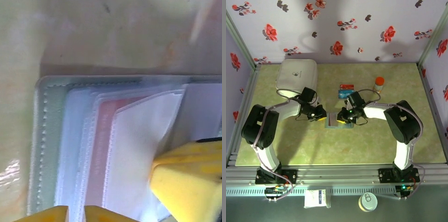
Question: Alignment to the card holder near x=127, y=127, two components please: lateral and vertical. In mm, please. Number only. Positive means right and up.
Answer: [23, 9]

Question: From the fingertips, how far forward (along the gripper axis) is the card holder near x=127, y=127? In mm, please. Number only.
Answer: 38

